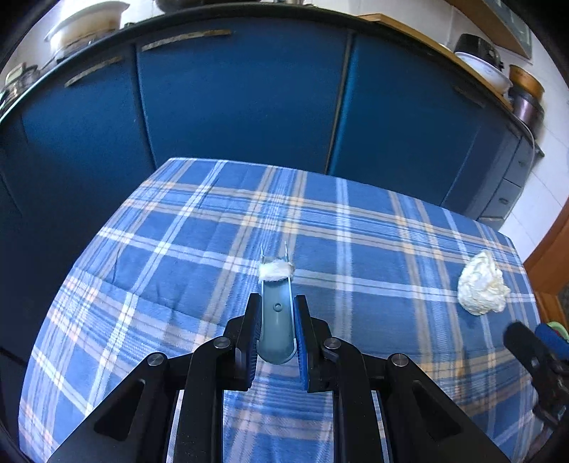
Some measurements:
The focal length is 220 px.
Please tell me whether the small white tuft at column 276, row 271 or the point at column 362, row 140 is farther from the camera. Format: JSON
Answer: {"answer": "point at column 362, row 140"}
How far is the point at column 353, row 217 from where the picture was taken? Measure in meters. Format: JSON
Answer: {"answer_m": 0.207}
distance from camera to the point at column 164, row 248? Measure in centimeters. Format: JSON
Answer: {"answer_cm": 17.0}
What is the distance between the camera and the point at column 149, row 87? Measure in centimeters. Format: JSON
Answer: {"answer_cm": 26.4}
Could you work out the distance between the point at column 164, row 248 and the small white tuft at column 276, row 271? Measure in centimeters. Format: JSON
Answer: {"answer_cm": 10.7}
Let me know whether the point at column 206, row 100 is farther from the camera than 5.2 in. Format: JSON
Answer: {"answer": true}
